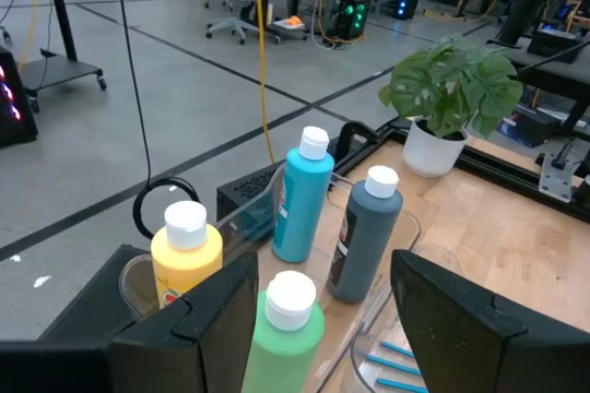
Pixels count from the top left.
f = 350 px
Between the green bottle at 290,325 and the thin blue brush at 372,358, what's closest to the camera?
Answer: the green bottle
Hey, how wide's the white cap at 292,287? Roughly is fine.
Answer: 3 centimetres
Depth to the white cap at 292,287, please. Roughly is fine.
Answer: 20 centimetres
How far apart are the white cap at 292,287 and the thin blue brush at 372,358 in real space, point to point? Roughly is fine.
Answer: 21 centimetres
